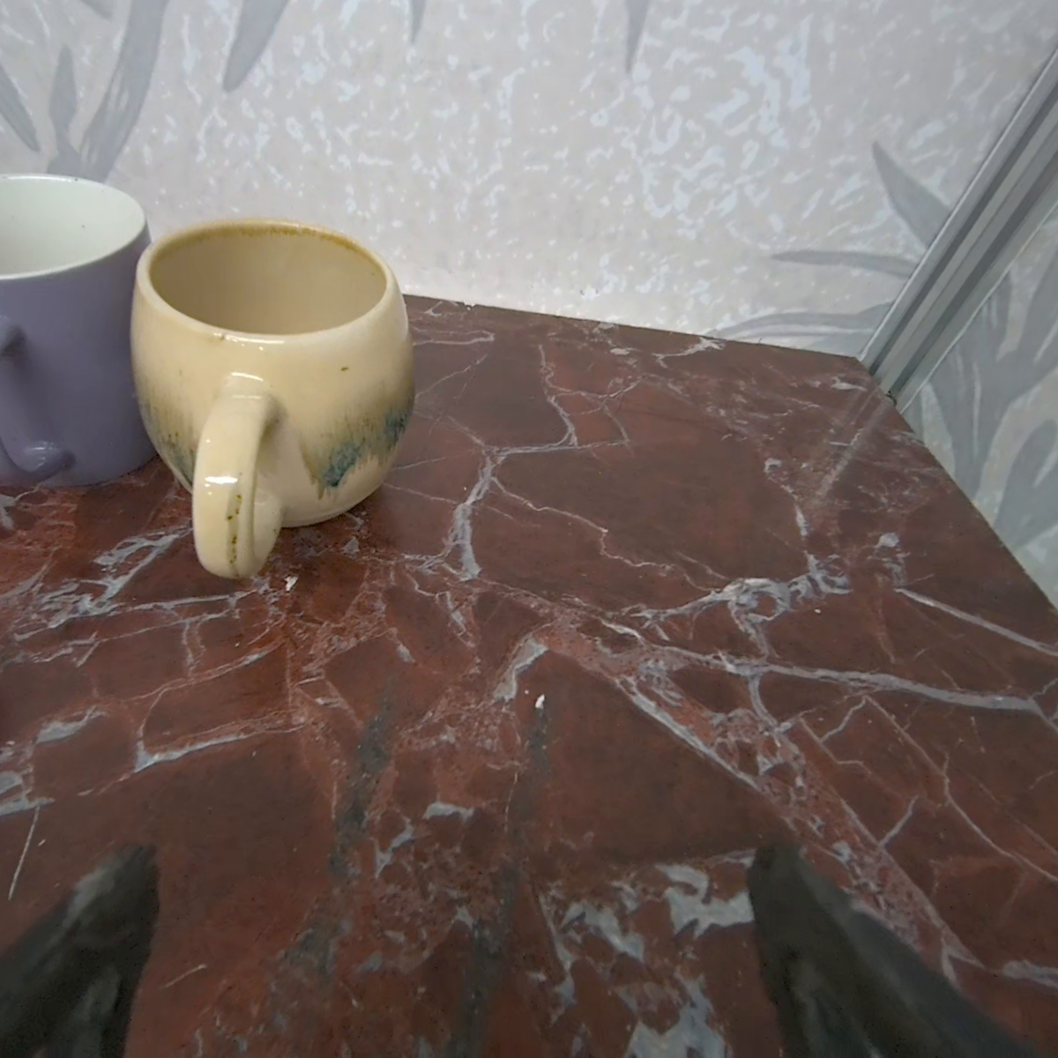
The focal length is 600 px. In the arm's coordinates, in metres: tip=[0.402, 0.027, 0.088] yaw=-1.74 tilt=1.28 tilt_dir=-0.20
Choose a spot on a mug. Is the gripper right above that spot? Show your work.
Mug: pixel (219, 339)
Spot straight below the gripper: (405, 995)
Gap right in the image ~ -0.068 m
Gap up in the image ~ 0.132 m
Image right, in the arm's axes = (cos(yaw), sin(yaw)) = (cos(-1.74), sin(-1.74)) = (-0.168, -0.986)
Image up, in the arm's axes = (-sin(yaw), cos(yaw)) = (0.986, -0.168)
Move = gap right * image right + gap up * image up = -0.068 * (-0.168, -0.986) + 0.132 * (0.986, -0.168) = (0.142, 0.045) m
Target = tip + move = (0.402, 0.027) + (0.142, 0.045) = (0.544, 0.072) m
Distance to move = sqrt(0.142**2 + 0.045**2) = 0.149 m
Lined up (within 0.02 m)? 0.149 >= 0.02, so no
